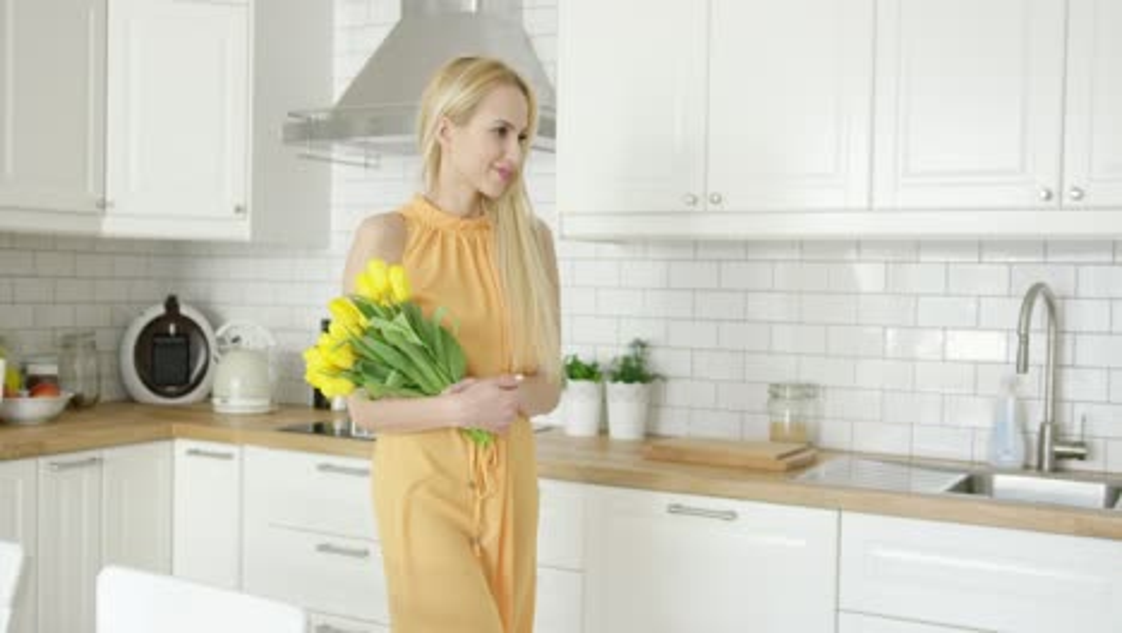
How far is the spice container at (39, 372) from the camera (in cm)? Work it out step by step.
Opposite edges: (23, 372), (59, 372)
True size ≈ 10.7 cm
Apparent size = 59 - 23 = 36 px
Focal length ≈ 1270 px
Distance from the camera = focal length · true size / apparent size = 1270 · 10.7 / 36 = 377.5 cm
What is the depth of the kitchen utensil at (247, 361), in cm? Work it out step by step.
Opposite edges: (243, 320), (242, 414)
True size ≈ 29.1 cm
Apparent size = √((243 - 242)² + (414 - 320)²) = 94 px
Distance from the camera = focal length · true size / apparent size = 1270 · 29.1 / 94 = 393.2 cm
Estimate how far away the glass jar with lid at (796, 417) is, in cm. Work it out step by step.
Opposite edges: (793, 382), (793, 442)
True size ≈ 15.9 cm
Apparent size = 442 - 382 = 60 px
Distance from the camera = focal length · true size / apparent size = 1270 · 15.9 / 60 = 336.6 cm
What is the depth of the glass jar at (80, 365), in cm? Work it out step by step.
Opposite edges: (77, 332), (83, 406)
True size ≈ 23.4 cm
Apparent size = √((83 - 77)² + (406 - 332)²) = 74 px
Distance from the camera = focal length · true size / apparent size = 1270 · 23.4 / 74 = 401.6 cm
